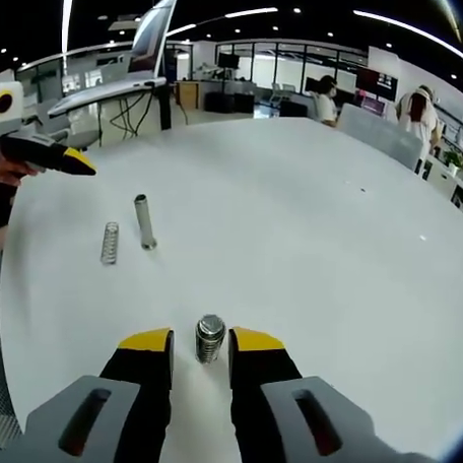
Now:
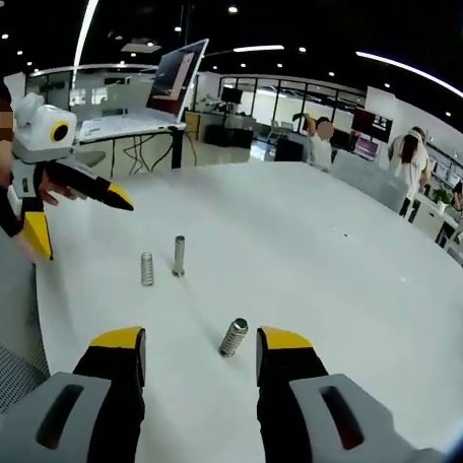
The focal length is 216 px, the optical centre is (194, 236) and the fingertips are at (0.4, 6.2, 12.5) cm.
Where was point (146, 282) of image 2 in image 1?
[107, 260]
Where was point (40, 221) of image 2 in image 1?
out of view
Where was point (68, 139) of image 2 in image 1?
[15, 109]
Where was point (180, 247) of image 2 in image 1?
[143, 210]
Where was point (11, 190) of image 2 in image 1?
out of view
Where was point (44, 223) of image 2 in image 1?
out of view
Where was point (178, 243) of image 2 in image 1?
[139, 204]
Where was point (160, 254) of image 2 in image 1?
[131, 224]
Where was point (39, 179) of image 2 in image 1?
out of view
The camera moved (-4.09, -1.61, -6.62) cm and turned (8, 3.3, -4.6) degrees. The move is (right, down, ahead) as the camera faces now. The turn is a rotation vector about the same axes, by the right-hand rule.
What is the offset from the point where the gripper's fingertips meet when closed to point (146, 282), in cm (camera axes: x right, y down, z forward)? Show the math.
Same point in image 1: (107, 260)
Lens distortion: small
Without the rotation = (107, 260) rotated by (-8, -3.3, 4.6) degrees = (87, 284)
Disparity in x = 87 − 146 = -59 px
Pixels from centre = 87 − 194 = -107 px
Depth = (focal length × move right − pixels from centre × move ahead) / disparity = (216 × (-4.09) − (-107) × (-6.62)) / (-59) = (-883.44 − 708.34) / (-59) = -1591.78 / (-59) = 27.0 cm
Right of the camera ≈ -6.2 cm
Down from the camera ≈ 6.0 cm
From the fingertips = (right, down, depth) − fingertips = (-6.2, 6.0, 27.0) − (0.4, 6.2, 12.5) = (-6.6, -0.2, 14.5) cm
Between the fingers? no
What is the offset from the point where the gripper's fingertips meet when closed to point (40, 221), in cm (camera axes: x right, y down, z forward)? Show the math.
Same point in image 1: out of view, so can't triangulate
Estimated depth ≈ 16.7 cm
Right of the camera ≈ -14.7 cm
Down from the camera ≈ -1.4 cm
From the fingertips = (right, down, depth) − fingertips = (-14.7, -1.4, 16.7) − (0.4, 6.2, 12.5) = (-15.1, -7.6, 4.2) cm
Between the fingers? no
